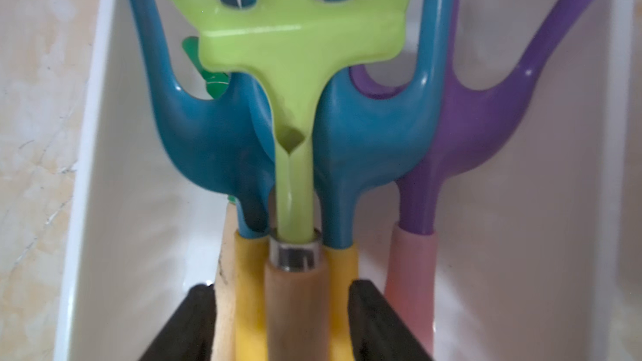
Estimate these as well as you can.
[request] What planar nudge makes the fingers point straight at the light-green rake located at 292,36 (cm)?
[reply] Right 0.3 centimeters, then up 7.4 centimeters
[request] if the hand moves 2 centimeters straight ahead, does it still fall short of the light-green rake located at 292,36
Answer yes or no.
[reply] Yes
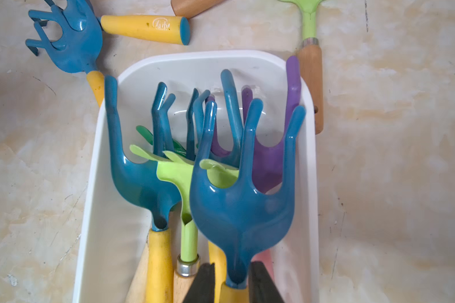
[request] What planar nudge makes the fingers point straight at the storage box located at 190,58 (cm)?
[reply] Left 3.3 centimeters, then up 9.2 centimeters
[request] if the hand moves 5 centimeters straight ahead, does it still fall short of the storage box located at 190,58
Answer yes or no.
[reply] Yes
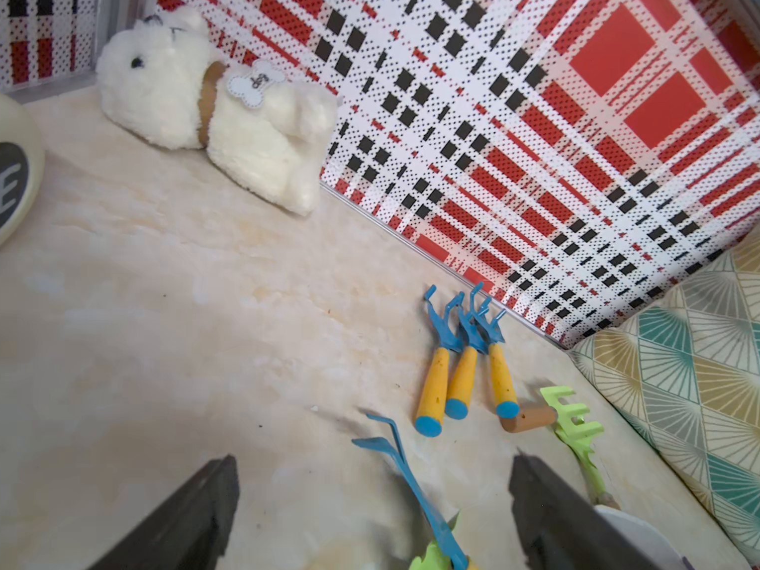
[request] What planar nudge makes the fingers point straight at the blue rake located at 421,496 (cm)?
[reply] Right 3.6 centimeters, then down 15.1 centimeters
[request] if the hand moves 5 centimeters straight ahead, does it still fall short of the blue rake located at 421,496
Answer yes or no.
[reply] Yes
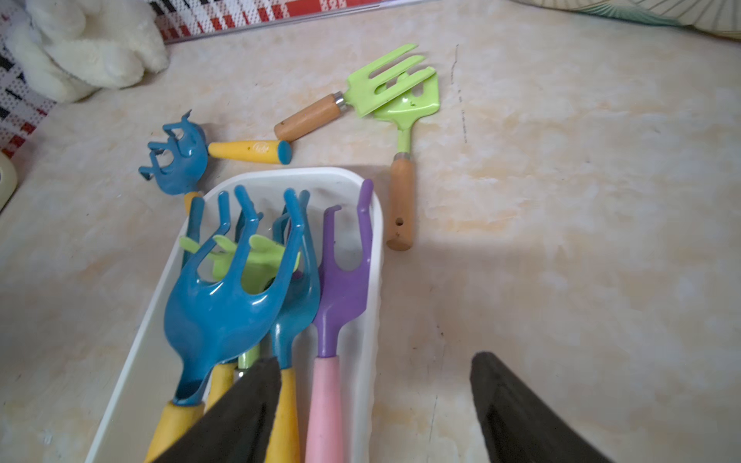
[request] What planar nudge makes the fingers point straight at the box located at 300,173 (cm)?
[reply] Left 5.9 centimeters, then up 3.2 centimeters
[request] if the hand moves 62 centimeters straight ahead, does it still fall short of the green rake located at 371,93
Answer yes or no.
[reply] No
